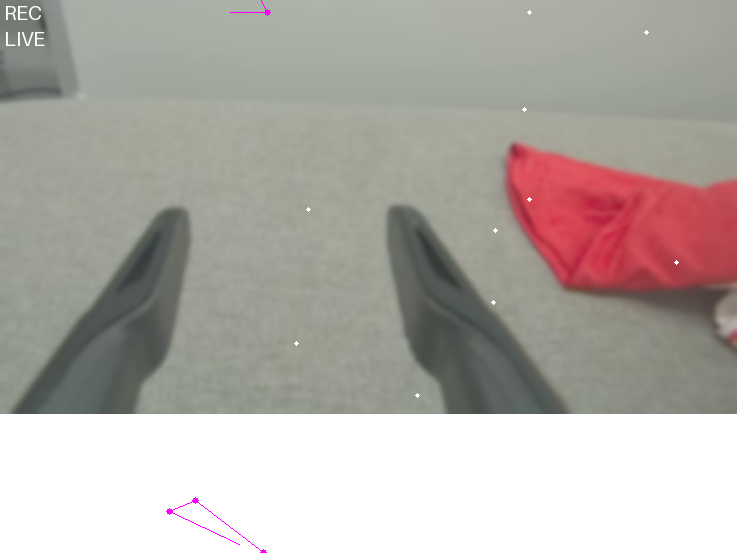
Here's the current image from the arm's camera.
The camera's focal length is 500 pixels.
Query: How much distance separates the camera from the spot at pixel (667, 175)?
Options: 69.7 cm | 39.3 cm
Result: 39.3 cm
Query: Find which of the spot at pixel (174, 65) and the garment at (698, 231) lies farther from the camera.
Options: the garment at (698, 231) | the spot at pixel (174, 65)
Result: the spot at pixel (174, 65)
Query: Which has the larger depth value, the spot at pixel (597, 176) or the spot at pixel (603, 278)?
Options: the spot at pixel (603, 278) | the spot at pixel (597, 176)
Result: the spot at pixel (597, 176)
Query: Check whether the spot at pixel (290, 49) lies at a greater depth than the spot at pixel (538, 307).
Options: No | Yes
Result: Yes
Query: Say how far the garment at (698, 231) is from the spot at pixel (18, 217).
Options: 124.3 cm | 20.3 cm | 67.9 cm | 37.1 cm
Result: 37.1 cm
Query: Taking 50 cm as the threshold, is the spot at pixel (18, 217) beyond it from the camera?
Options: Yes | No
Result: No
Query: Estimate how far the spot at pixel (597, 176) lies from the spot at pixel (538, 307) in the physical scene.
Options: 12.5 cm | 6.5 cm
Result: 12.5 cm
